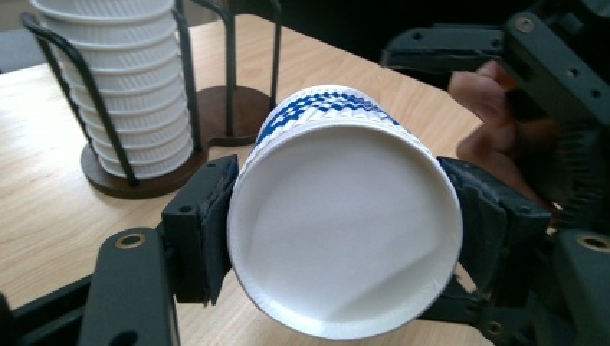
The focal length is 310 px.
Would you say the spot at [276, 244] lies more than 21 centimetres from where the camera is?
No
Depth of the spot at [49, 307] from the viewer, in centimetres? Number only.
6.2
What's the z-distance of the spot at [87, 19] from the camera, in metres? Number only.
0.175
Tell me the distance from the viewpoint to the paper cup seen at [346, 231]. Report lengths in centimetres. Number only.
8.4
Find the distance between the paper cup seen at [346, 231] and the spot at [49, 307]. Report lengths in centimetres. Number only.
6.7
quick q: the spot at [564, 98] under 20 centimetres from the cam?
Yes
